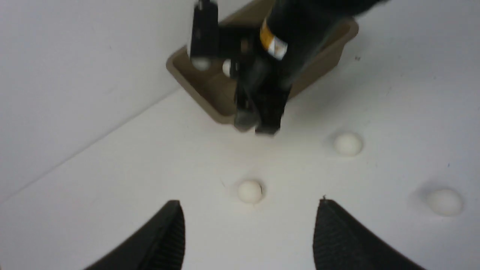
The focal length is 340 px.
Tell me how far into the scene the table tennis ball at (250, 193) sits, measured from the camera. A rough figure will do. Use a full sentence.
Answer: The table tennis ball at (250, 193) lies at roughly 55cm from the camera.
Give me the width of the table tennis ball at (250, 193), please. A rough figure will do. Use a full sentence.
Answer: The real-world width of the table tennis ball at (250, 193) is close to 4cm.
